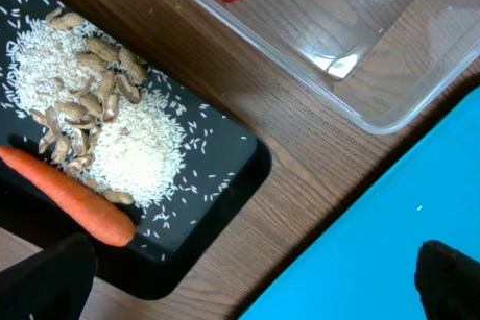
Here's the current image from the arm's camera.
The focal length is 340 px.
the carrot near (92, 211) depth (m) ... 0.293
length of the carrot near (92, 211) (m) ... 0.133
